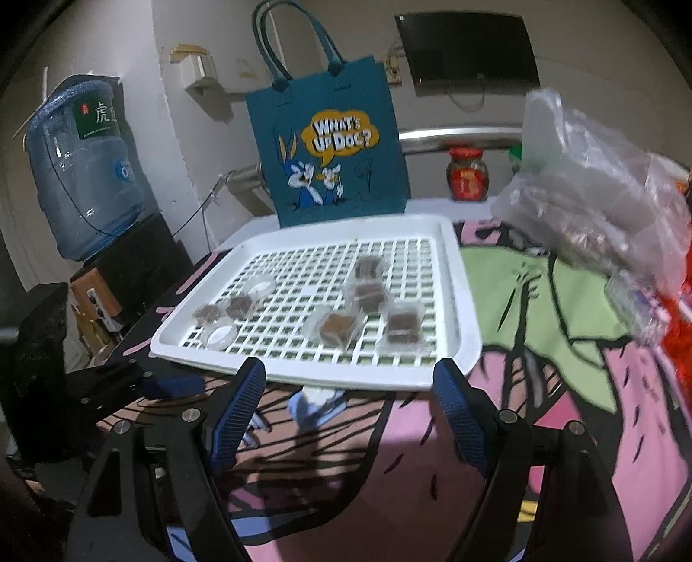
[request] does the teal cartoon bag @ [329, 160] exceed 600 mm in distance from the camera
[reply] nope
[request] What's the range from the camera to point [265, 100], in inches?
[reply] 15 in
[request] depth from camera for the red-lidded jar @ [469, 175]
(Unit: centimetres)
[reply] 42 cm
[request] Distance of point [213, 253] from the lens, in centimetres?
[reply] 50 cm
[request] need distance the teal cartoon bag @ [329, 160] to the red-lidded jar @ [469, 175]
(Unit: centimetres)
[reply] 26 cm
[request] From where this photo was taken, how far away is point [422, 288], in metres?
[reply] 0.25 m
